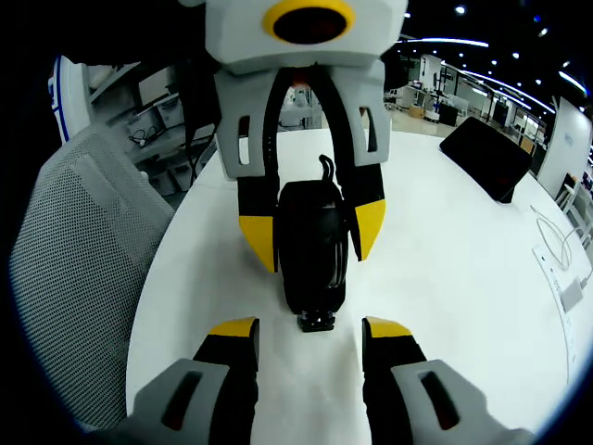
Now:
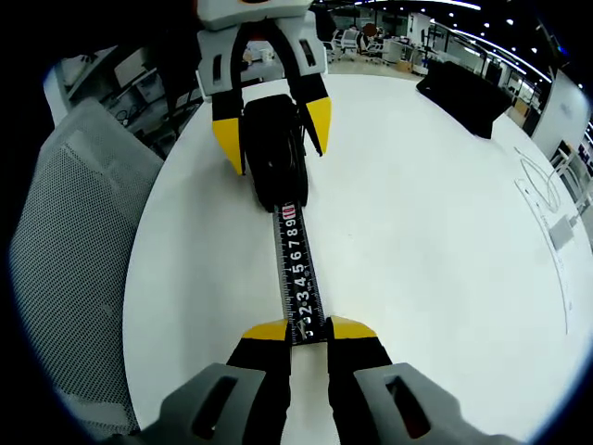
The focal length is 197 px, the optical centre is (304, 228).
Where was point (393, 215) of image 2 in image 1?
[420, 314]
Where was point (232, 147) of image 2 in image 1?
[260, 244]
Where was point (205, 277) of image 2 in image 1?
hidden
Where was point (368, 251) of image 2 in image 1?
hidden
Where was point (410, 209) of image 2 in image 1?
[436, 305]
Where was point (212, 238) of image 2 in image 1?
hidden
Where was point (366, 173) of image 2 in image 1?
[396, 265]
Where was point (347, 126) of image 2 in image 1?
hidden
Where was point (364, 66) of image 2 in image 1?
hidden
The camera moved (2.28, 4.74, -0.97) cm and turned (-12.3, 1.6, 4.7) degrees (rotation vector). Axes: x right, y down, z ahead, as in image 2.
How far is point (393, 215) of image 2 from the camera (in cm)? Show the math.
Match in image 1: (420, 314)
Lens distortion: too large to triangulate
Depth by eye: about 16.5 cm
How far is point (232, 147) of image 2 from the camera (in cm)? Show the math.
Match in image 1: (260, 244)
Lens distortion: too large to triangulate
Depth by eye: about 13.4 cm
